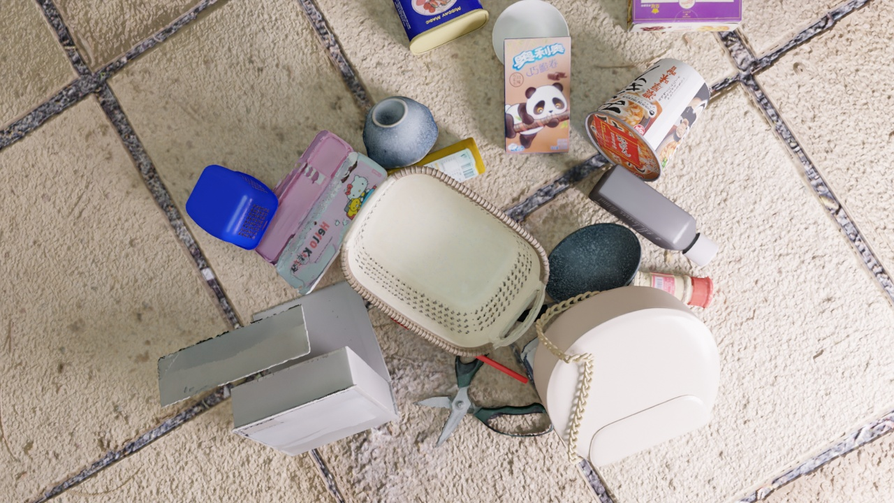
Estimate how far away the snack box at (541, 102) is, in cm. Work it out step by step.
Edges: (537, 37), (537, 152)
True size ≈ 15.5 cm
Size in the image = 152 − 37 = 115 px
Focal length ≈ 640 px
Distance = focal length × true size ÷ size in the image = 640 × 15.5 ÷ 115 = 86.3 cm
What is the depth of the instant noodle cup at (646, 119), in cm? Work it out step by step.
Edges: (680, 61), (612, 163)
True size ≈ 16.0 cm
Size in the image = √((680 − 612)² + (163 − 61)²) = 123 px
Distance = focal length × true size ÷ size in the image = 640 × 16.0 ÷ 123 = 83.3 cm
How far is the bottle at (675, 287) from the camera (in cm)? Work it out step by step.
Edges: (631, 283), (714, 291)
True size ≈ 11.1 cm
Size in the image = √((714 − 631)² + (291 − 283)²) = 83 px
Distance = focal length × true size ÷ size in the image = 640 × 11.1 ÷ 83 = 85.6 cm
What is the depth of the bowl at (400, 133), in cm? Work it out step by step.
Edges: (362, 133), (438, 133)
True size ≈ 10.3 cm
Size in the image = 438 − 362 = 76 px
Distance = focal length × true size ÷ size in the image = 640 × 10.3 ÷ 76 = 86.7 cm
